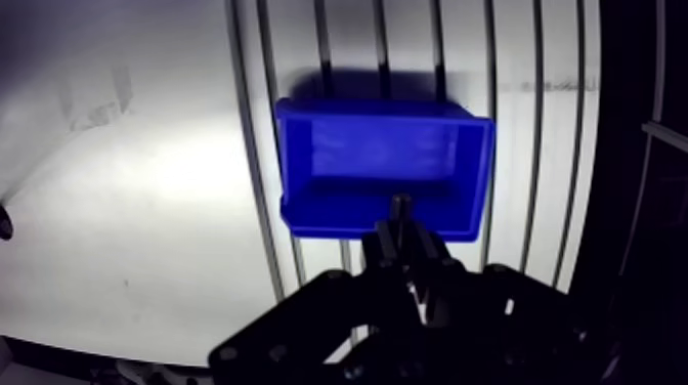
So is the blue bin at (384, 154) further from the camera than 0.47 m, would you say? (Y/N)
N.
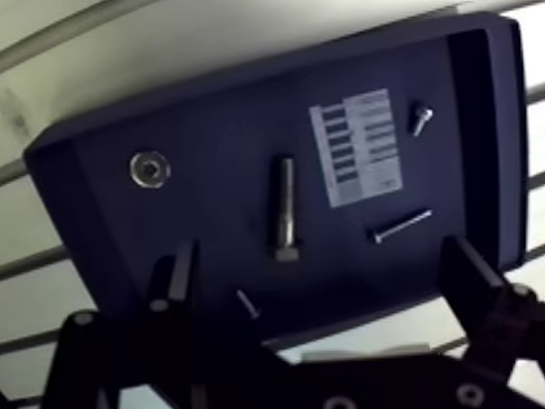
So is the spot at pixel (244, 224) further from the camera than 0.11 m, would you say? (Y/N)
Y.
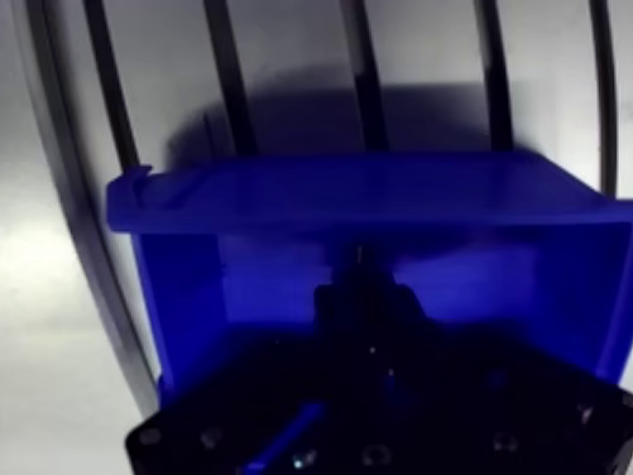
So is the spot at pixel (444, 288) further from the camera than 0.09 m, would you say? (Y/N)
Y.
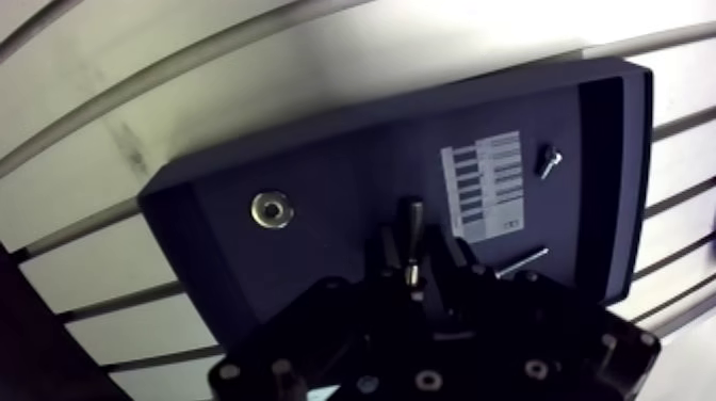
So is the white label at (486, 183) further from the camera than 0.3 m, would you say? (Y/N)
N.
